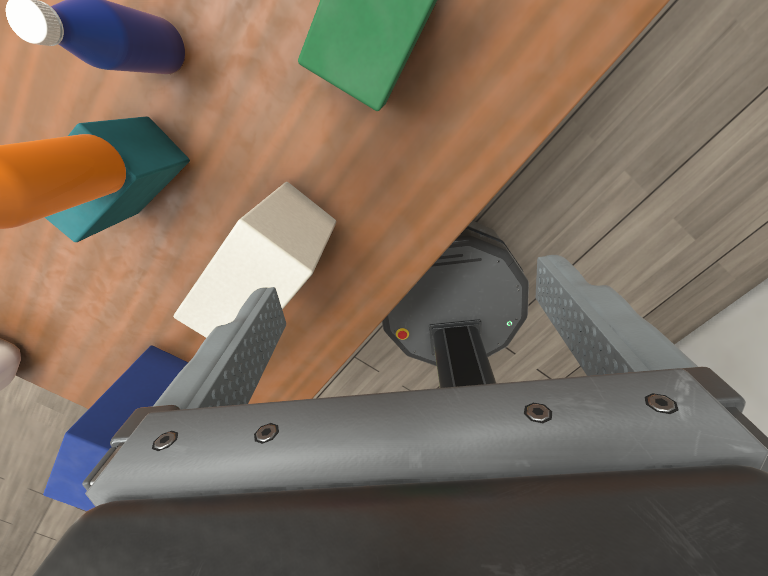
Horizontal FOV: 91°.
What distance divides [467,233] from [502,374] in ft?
2.754

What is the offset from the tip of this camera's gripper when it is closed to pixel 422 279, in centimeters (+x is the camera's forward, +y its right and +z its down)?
(107.4, 11.8, -3.0)

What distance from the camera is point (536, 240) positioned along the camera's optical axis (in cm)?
143.4

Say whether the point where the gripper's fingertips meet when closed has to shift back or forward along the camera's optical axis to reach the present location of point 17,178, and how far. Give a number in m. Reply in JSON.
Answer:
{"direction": "forward", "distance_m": 0.157}

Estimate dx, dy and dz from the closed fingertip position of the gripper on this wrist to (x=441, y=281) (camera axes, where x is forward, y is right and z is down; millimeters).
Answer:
(1074, 181, -23)

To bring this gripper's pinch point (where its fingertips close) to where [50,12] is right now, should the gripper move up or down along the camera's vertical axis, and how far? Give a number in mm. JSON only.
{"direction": "up", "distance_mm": 243}

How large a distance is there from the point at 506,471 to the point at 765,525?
0.100ft

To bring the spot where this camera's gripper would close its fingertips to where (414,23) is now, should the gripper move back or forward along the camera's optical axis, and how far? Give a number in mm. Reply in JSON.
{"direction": "forward", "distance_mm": 176}

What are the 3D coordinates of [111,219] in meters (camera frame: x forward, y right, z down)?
(0.526, -0.382, -0.096)

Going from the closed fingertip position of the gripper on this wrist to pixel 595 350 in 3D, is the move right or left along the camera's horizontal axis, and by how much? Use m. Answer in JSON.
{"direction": "right", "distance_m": 0.053}

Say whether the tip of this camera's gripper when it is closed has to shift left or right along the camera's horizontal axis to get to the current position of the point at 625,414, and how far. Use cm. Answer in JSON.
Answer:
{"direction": "right", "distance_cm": 3.2}

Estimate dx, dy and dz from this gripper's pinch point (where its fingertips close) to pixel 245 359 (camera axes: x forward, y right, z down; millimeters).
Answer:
(-34, -57, 23)

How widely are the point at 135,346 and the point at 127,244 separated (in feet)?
0.733

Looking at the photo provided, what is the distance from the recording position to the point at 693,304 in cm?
153.9

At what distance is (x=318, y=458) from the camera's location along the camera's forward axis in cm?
6.5

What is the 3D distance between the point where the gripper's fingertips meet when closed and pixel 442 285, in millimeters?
1097

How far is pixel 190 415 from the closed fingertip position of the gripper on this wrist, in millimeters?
101

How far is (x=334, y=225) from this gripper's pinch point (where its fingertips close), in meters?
0.448

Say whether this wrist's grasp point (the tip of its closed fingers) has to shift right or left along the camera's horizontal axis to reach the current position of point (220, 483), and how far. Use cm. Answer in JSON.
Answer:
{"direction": "left", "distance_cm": 3.7}

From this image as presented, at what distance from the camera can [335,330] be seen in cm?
71.4
